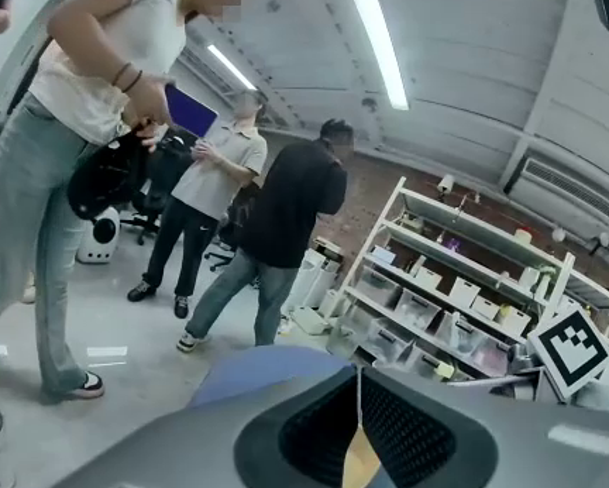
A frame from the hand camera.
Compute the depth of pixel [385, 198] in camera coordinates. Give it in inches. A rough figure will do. I'd say 114 in.
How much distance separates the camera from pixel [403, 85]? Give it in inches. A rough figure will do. About 62 in.
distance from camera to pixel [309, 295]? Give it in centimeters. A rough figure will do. It's roughly 256 cm from the lens.
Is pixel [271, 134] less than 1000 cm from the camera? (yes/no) Yes
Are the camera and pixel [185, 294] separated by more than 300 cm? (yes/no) No
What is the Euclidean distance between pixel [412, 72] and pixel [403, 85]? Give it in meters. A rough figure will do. Around 0.42 m.
